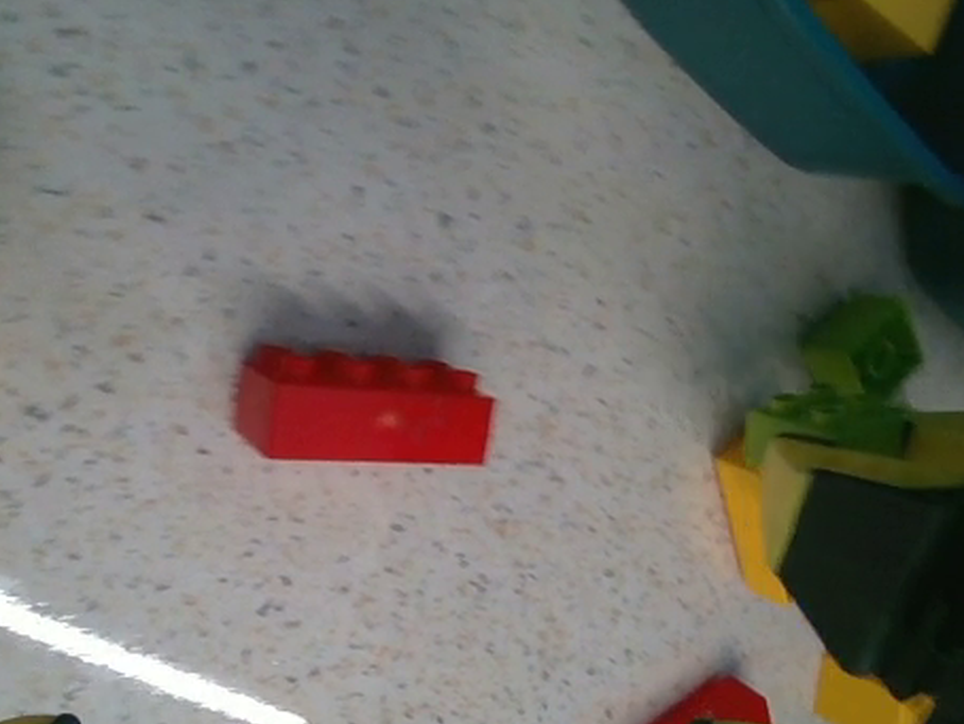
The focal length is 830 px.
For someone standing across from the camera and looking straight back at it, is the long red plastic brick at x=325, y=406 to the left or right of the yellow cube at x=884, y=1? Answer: right
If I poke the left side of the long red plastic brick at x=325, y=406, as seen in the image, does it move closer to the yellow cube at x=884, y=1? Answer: yes
